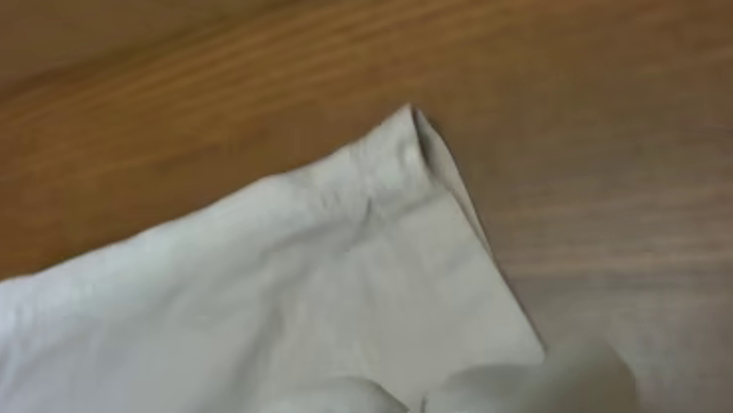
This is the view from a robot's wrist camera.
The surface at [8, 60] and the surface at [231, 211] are one hundred seventy-nine millimetres apart.
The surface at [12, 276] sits three hundred forty-eight millimetres from the camera.
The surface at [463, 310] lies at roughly two hundred fifty-three millimetres from the camera.
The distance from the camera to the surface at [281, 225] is two hundred ninety-seven millimetres.
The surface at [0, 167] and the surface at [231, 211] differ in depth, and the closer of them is the surface at [231, 211].
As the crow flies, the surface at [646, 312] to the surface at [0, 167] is three hundred fifty-eight millimetres.
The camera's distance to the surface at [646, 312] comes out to two hundred twenty-nine millimetres.
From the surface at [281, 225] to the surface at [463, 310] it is ninety-five millimetres.
